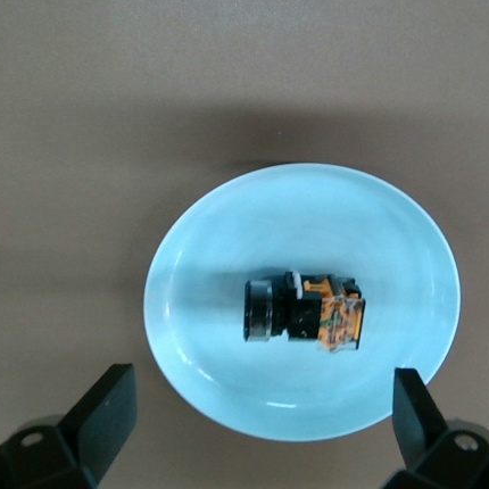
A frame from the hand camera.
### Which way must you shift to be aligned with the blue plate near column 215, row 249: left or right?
Left, as far as I can tell.

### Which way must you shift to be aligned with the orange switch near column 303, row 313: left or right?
Right, as far as I can tell.

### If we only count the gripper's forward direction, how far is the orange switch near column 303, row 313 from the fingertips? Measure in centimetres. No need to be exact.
I'd say 8 centimetres.

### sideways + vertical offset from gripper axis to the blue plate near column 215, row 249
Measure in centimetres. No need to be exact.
You'd move 4 centimetres left and 3 centimetres up.

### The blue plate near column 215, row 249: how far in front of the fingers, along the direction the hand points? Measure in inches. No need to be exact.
Estimated 4 inches.

